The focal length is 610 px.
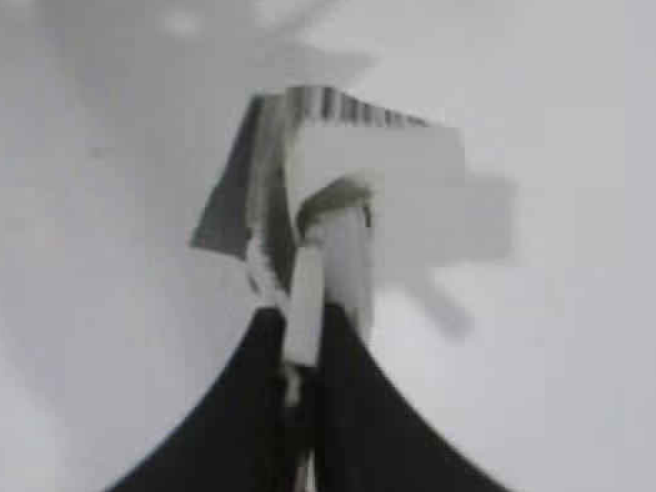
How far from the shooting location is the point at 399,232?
5.49 inches

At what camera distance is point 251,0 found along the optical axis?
0.408ft

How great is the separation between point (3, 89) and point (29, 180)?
0.064ft

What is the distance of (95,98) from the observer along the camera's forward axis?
4.99 inches

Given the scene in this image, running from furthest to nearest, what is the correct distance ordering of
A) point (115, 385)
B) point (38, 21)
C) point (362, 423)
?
1. point (115, 385)
2. point (38, 21)
3. point (362, 423)

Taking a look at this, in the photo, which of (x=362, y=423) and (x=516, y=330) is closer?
(x=362, y=423)

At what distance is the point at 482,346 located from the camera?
0.15 meters

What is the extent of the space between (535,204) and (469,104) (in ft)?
0.09

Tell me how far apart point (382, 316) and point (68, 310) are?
0.235 ft

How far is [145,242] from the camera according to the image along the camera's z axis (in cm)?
13.5

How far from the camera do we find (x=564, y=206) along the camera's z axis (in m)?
0.14

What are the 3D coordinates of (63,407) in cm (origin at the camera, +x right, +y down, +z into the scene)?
(-6.2, 3.8, 14.4)

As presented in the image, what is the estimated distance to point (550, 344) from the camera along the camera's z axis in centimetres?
14.9

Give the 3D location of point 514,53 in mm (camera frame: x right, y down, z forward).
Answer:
(40, -41, 132)

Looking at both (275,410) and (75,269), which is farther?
(75,269)

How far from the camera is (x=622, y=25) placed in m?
0.13
